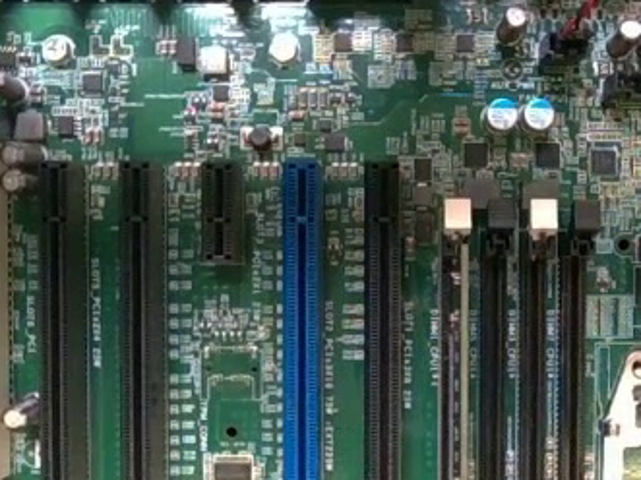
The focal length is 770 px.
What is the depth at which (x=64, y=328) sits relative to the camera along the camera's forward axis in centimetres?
20.2

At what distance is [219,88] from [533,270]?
0.094 meters

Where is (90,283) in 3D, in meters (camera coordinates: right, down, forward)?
(-0.059, 0.012, 0.206)

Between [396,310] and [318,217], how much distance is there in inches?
1.22

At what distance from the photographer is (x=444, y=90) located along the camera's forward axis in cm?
19.9

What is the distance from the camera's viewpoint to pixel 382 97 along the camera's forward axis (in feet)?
0.659

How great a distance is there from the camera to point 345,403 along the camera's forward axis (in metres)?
0.199

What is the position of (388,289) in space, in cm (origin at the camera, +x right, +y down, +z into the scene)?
(1.8, 1.3, 19.5)

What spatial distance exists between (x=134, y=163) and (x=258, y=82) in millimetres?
38

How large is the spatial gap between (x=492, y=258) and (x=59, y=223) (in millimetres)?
111

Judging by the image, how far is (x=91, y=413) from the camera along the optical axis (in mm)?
205

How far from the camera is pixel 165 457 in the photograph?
7.94 inches

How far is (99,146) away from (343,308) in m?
0.076

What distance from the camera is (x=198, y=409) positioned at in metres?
0.203

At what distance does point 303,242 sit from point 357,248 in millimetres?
15

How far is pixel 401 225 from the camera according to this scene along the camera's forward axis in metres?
0.198

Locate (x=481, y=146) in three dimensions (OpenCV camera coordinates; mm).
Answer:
(42, -24, 197)

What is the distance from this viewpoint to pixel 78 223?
0.204 metres
